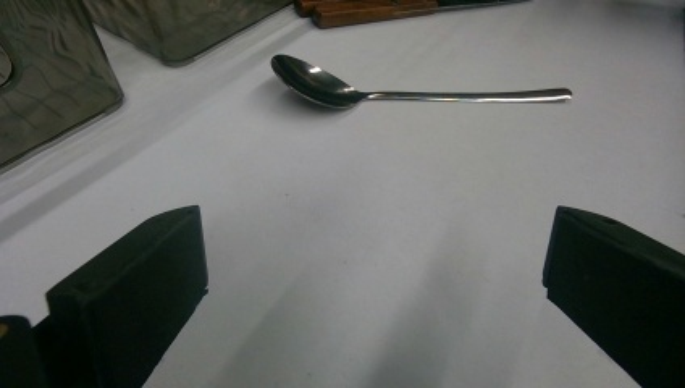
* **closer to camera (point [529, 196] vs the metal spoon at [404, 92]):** point [529, 196]
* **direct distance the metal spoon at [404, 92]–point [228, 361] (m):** 0.165
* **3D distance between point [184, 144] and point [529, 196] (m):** 0.168
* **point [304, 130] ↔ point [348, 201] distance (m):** 0.048
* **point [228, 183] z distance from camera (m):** 0.155
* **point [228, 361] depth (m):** 0.113
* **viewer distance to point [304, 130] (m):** 0.180
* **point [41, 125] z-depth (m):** 0.148
